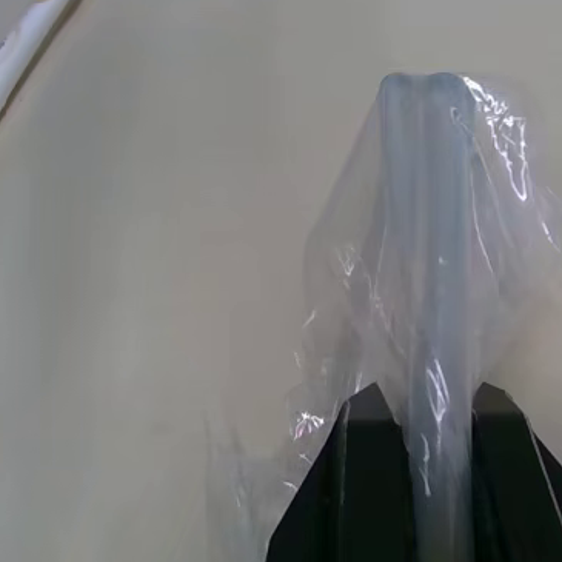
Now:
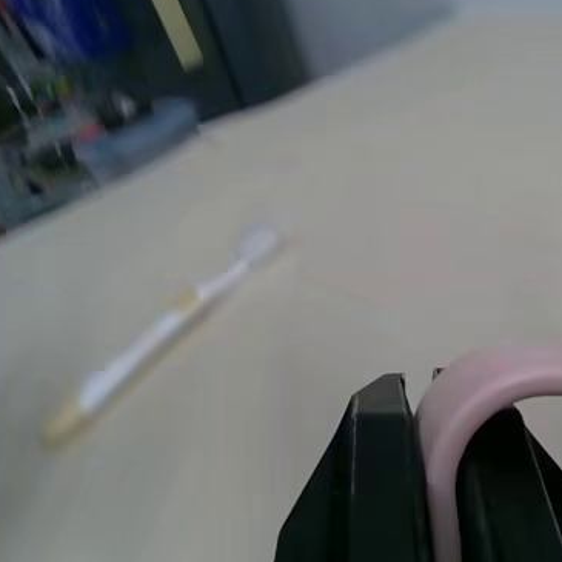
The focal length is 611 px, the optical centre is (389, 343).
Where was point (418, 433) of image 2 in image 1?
on the gripper
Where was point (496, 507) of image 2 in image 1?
on the gripper
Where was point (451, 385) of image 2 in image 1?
moved
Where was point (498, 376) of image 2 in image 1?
moved
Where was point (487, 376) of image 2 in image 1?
moved
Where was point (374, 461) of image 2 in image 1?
on the gripper
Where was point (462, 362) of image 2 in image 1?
moved
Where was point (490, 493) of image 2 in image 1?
on the gripper
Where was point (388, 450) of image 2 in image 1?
on the gripper
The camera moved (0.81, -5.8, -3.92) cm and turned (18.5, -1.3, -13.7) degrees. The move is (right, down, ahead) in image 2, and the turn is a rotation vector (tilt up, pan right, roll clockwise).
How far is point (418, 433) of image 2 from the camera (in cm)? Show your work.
Match in image 1: it moves with the camera, so can't triangulate
Estimated depth ~ 7.2 cm
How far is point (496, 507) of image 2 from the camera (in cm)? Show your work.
Match in image 1: it moves with the camera, so can't triangulate
Estimated depth ~ 6.2 cm
